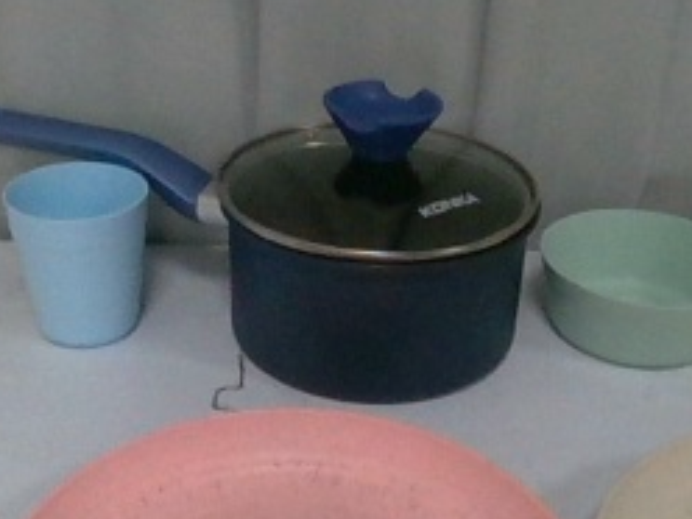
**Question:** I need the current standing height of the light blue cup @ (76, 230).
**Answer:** 3.4 inches

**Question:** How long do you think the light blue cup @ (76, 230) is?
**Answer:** 4.0 inches

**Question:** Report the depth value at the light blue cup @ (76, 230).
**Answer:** 22.2 inches

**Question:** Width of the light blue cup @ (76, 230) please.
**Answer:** 2.5 inches

